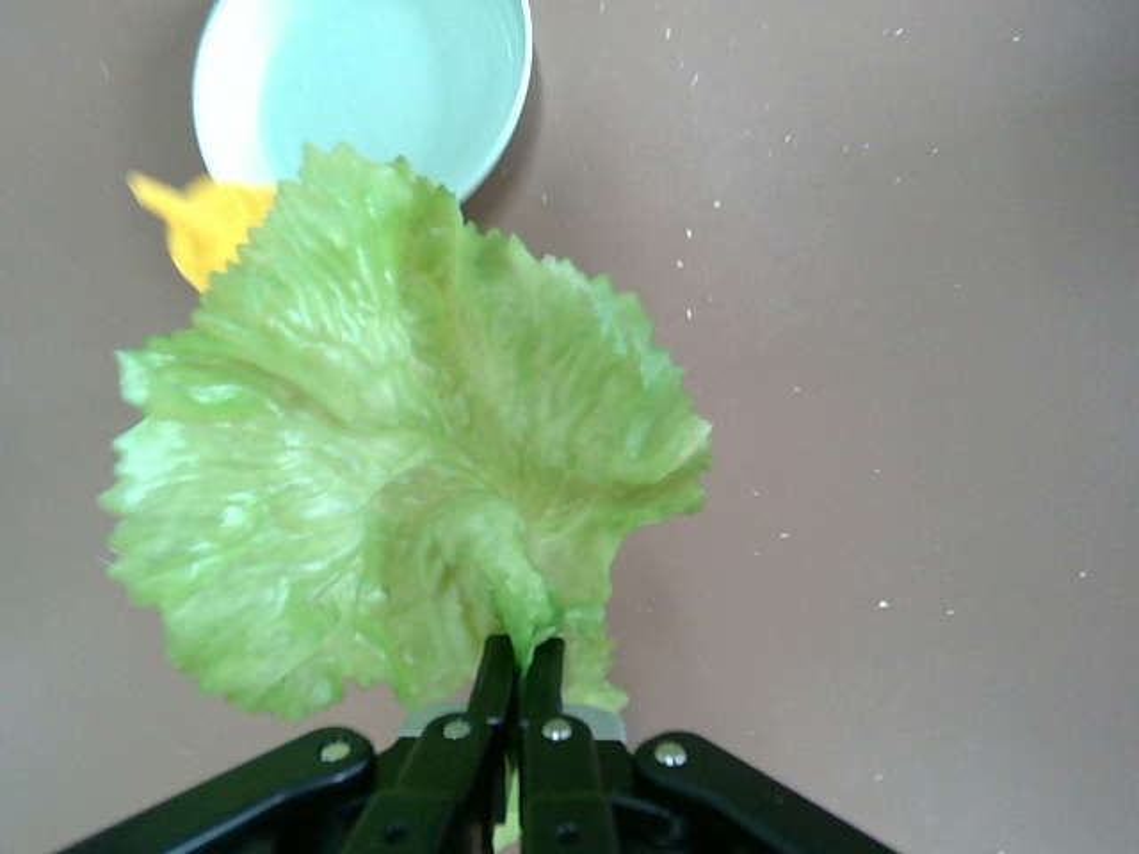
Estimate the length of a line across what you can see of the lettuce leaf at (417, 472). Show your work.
Actual size: about 14.8 cm
Edge pixels: (122, 354), (614, 552)
Size in the image = sqrt((614 - 122)^2 + (552 - 354)^2) = 530 px
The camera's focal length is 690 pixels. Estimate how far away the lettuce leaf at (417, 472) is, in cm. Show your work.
Distance from the camera = focal length * actual size / size in the image = 690 * 14.8 / 530 = 19.3 cm
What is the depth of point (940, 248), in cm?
31.7
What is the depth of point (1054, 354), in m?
0.30
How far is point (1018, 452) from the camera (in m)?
0.30
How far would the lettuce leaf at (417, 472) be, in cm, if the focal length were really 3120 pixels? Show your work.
Distance from the camera = focal length * actual size / size in the image = 3120 * 14.8 / 530 = 87.1 cm
